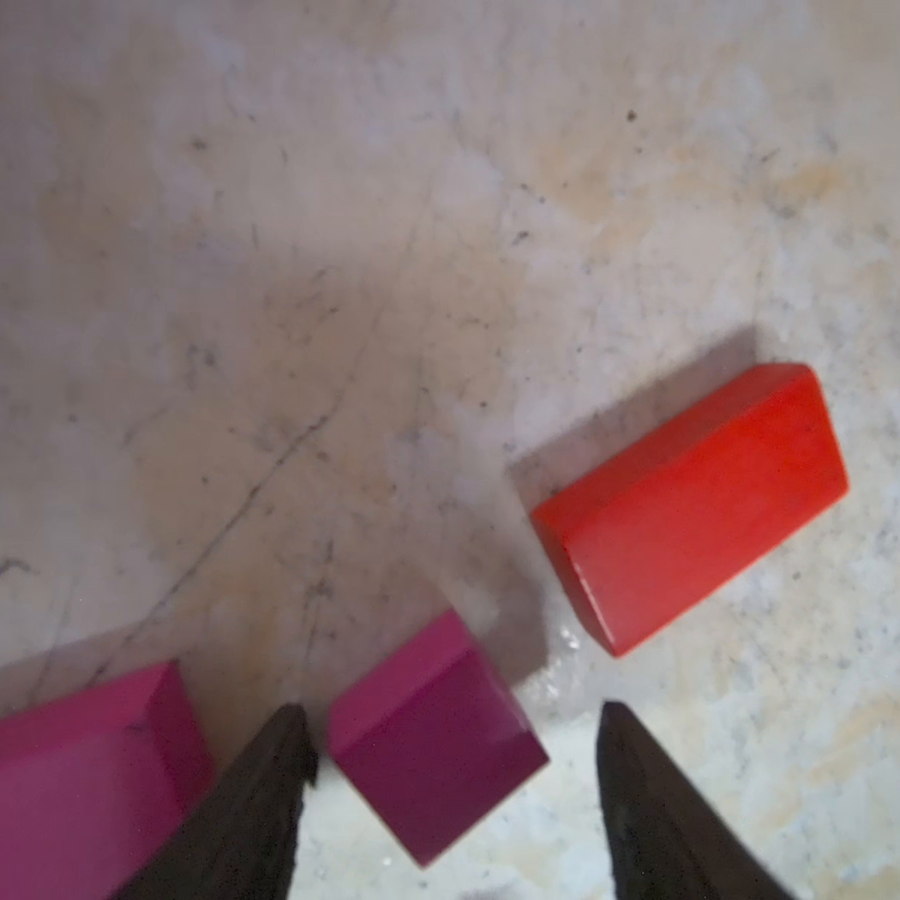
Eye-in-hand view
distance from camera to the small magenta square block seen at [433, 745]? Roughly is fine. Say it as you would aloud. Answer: Nine centimetres.
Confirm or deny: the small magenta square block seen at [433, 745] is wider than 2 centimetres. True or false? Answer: True.
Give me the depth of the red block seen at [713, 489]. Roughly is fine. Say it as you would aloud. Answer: Ten centimetres.
